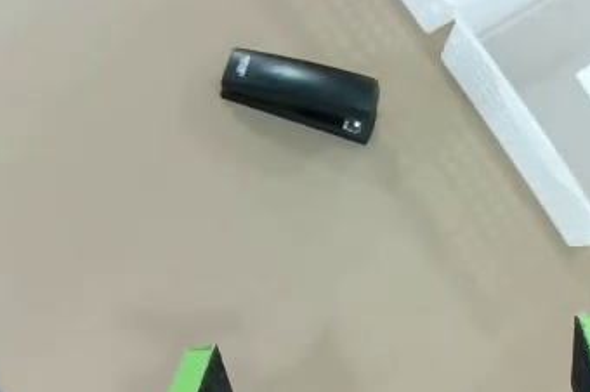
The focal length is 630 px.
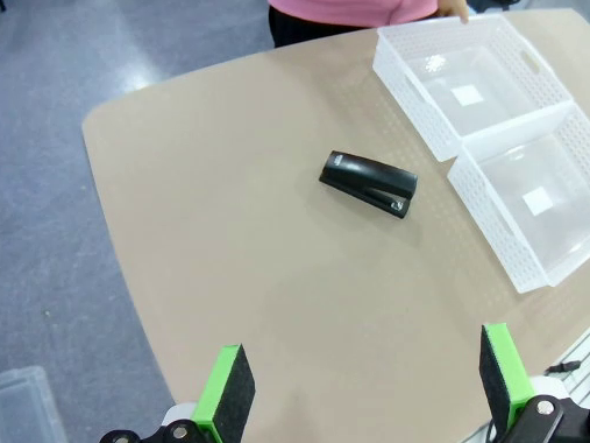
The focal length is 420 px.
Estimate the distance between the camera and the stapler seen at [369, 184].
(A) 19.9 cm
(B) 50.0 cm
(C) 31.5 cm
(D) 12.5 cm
B
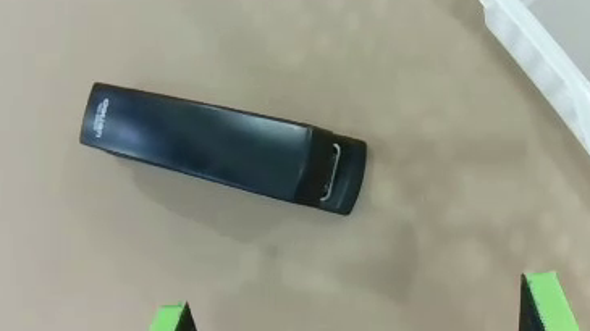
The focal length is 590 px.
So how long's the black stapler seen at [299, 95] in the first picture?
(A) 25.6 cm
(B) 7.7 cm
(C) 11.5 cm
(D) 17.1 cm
C
